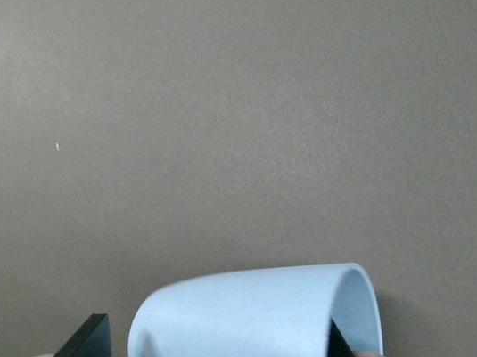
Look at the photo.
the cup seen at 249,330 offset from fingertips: 16 millimeters right, 21 millimeters up, 40 millimeters back
